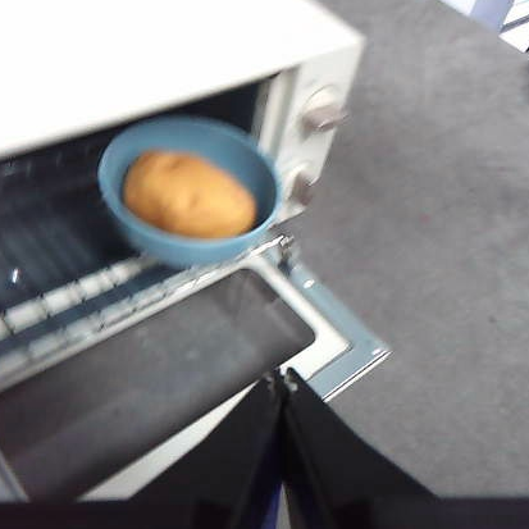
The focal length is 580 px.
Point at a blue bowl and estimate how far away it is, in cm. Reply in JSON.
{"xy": [222, 144], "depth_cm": 42.9}
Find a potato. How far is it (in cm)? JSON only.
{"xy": [176, 191], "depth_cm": 39.4}
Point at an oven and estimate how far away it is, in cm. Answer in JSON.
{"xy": [54, 364], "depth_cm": 43.5}
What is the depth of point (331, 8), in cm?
90.7
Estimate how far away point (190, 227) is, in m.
0.39
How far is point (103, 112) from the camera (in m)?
0.31
